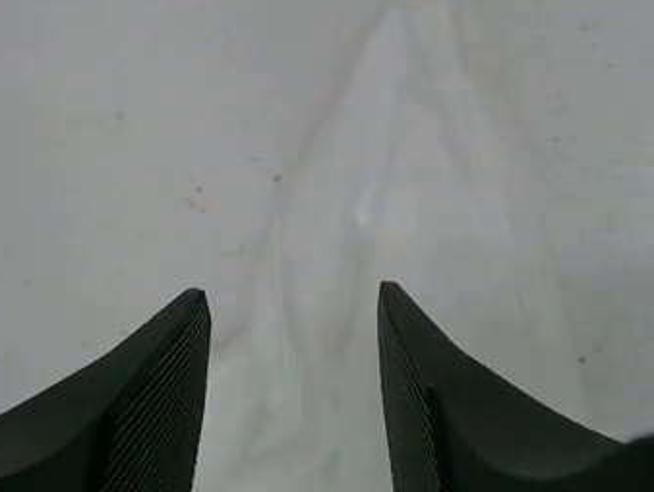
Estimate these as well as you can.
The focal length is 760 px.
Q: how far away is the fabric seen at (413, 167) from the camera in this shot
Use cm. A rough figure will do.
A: Around 28 cm.
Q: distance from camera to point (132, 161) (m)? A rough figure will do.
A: Estimated at 0.34 m.
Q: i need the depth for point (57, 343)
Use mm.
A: It's roughly 364 mm from the lens.
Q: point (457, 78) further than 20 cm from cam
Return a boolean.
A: True
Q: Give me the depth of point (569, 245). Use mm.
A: It's roughly 255 mm from the lens.
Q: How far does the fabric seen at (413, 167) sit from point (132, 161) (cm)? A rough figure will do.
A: I get 14 cm.
